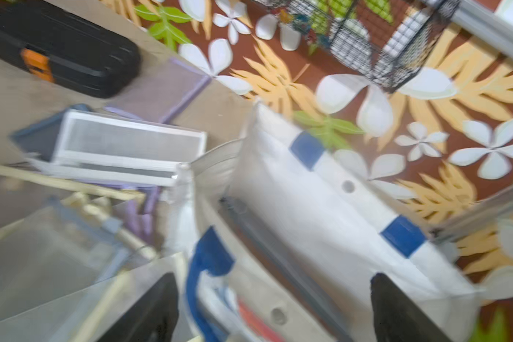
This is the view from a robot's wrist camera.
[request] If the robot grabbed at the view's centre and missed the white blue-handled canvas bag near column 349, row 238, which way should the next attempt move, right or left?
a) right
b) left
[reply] a
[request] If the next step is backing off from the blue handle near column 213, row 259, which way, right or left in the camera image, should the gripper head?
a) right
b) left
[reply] a
